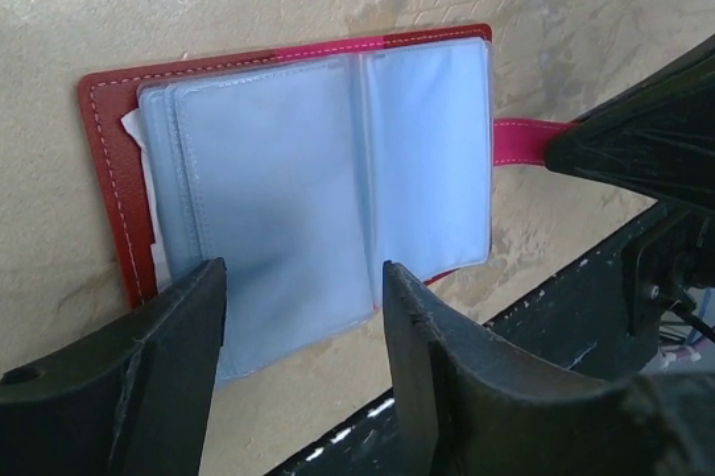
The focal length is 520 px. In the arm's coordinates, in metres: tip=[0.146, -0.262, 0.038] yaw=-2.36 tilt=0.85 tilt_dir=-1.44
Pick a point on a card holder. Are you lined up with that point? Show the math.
Card holder: at (309, 173)
Spot straight below the gripper: (272, 255)
Gap right in the image ≈ 0.013 m
Gap up in the image ≈ 0.026 m
Image right, in the arm's axes = (cos(yaw), sin(yaw)) = (cos(-2.36), sin(-2.36)) = (-0.710, -0.704)
Image up, in the arm's axes = (-sin(yaw), cos(yaw)) = (0.704, -0.710)
Move = gap right × image right + gap up × image up = 0.013 × (-0.710, -0.704) + 0.026 × (0.704, -0.710) = (0.009, -0.028) m
New position = tip + move = (0.146, -0.262) + (0.009, -0.028) = (0.155, -0.290) m
Length of the move = √(0.009² + (-0.028)²) = 0.029 m
Lined up (within 0.02 m)? 0.029 ≥ 0.02, so no
